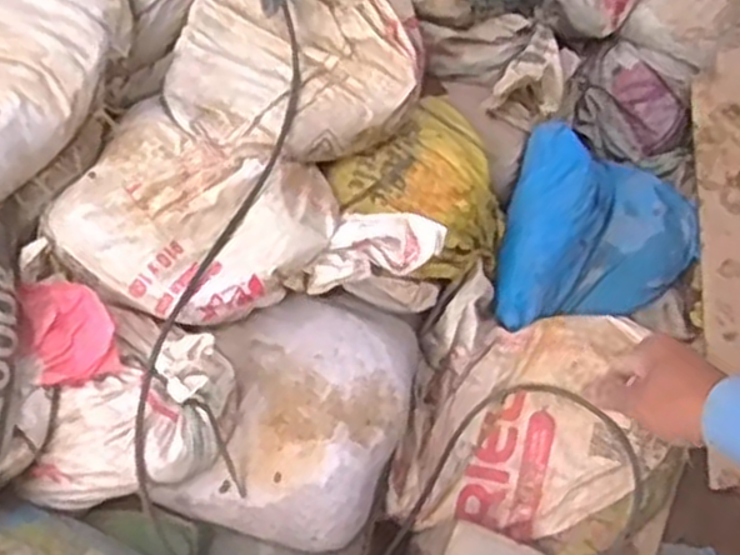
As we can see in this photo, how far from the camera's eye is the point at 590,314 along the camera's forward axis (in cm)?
170.6

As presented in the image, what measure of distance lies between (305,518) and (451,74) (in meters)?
0.865

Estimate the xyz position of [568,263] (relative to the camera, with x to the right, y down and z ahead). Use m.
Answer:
(0.362, -0.026, 1.700)

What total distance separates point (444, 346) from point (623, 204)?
50.1cm

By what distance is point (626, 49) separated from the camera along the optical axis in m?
2.167

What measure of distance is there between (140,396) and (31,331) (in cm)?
18.6

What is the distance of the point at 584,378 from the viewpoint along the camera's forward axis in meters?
1.602

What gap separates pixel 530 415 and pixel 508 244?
0.338 metres

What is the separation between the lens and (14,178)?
1329 mm

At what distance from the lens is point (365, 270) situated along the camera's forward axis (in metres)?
1.452

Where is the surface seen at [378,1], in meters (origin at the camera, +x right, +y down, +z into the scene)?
(0.017, -0.448, 1.576)

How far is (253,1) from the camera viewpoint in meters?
1.556

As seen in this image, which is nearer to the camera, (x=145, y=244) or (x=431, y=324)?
(x=145, y=244)

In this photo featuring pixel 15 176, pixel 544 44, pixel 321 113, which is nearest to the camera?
pixel 15 176

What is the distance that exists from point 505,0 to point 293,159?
57.0 cm

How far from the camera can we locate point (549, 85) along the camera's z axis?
68.95 inches

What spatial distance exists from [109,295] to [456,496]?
0.633 m

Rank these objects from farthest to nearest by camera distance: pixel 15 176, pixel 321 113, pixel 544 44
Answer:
pixel 544 44
pixel 321 113
pixel 15 176

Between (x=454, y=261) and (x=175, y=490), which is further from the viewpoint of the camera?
(x=454, y=261)

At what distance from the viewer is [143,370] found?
4.401 feet

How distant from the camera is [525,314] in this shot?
167.6 cm

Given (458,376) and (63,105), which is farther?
(458,376)

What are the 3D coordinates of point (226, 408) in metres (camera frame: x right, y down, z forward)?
(-0.206, 0.191, 1.388)
